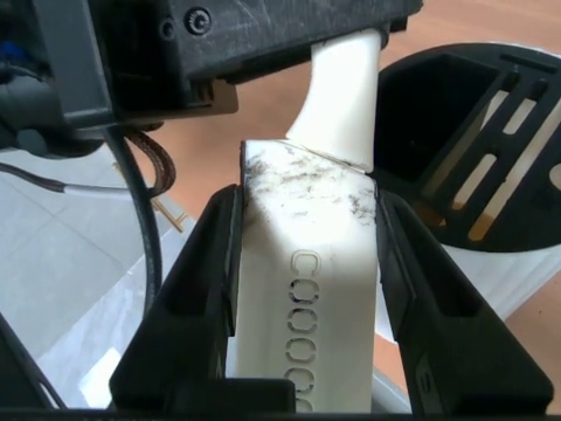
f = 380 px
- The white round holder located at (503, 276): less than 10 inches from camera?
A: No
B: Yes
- B
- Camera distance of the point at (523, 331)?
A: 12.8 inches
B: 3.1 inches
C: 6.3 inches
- A
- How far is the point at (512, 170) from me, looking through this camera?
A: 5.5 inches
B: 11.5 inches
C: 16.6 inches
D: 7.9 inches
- D
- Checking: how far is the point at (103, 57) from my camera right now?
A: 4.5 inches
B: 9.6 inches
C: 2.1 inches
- A
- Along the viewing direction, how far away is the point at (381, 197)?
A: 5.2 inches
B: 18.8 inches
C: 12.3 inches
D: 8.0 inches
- A
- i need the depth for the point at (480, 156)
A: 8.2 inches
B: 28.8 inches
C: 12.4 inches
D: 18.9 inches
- A
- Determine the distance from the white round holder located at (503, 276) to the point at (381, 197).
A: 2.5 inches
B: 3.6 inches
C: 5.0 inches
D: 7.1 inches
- B
